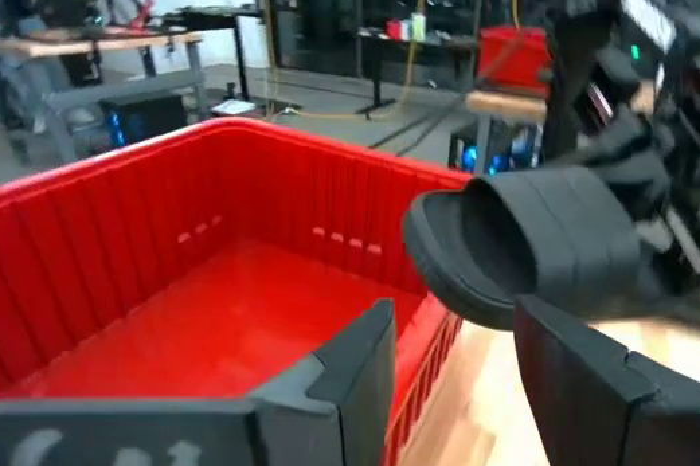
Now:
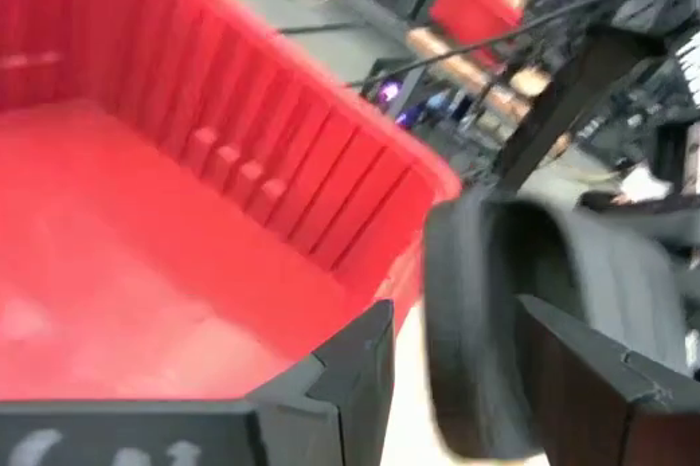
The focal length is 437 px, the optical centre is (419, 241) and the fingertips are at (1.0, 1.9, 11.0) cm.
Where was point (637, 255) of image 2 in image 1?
[560, 178]
